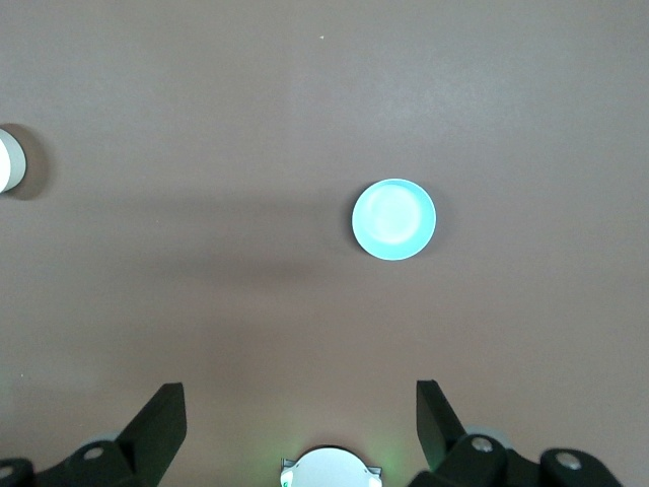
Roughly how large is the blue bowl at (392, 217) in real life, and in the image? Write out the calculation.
Actual size ~ 12.2 cm
Edge pixels: (352, 219), (435, 219)
Size in the image = 435 - 352 = 83 px
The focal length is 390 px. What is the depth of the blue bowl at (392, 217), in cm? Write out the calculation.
Distance from the camera = focal length * actual size / size in the image = 390 * 12.2 / 83 = 57.3 cm
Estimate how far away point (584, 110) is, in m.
0.55
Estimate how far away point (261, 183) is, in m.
0.61
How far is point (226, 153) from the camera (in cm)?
60.4
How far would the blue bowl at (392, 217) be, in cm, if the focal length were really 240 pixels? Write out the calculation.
Distance from the camera = focal length * actual size / size in the image = 240 * 12.2 / 83 = 35.3 cm
